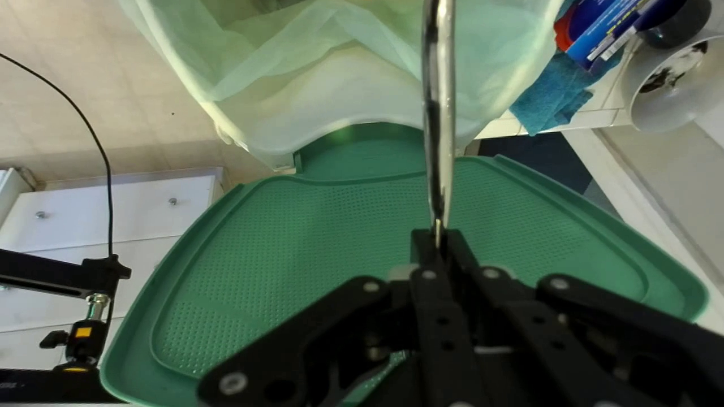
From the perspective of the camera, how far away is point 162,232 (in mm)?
1564

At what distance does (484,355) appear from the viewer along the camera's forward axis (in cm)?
9.5

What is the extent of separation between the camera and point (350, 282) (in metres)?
0.123

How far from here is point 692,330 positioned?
9.9 centimetres

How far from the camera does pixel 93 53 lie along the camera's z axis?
142.4 cm

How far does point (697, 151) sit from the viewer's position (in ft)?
2.240

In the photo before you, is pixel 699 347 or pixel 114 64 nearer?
pixel 699 347

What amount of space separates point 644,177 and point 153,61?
1525 millimetres

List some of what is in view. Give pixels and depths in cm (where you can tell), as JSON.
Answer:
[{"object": "thin metal utensil", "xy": [439, 101], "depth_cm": 14.3}, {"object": "pale green liner", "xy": [362, 33]}]

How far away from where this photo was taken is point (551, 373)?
7.9 centimetres

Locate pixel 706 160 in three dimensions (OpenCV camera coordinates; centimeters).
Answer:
(54.9, -7.4, 66.9)

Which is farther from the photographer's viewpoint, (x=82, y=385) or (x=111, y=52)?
(x=111, y=52)

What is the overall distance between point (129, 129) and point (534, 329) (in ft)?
6.215

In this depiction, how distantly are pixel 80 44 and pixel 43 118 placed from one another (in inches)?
15.56

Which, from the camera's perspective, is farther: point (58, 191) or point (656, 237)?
point (58, 191)

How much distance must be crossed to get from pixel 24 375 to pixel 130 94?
149.0 centimetres

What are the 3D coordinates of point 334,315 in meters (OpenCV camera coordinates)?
(-0.008, 0.028, 0.106)

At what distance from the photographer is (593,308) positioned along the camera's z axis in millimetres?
109
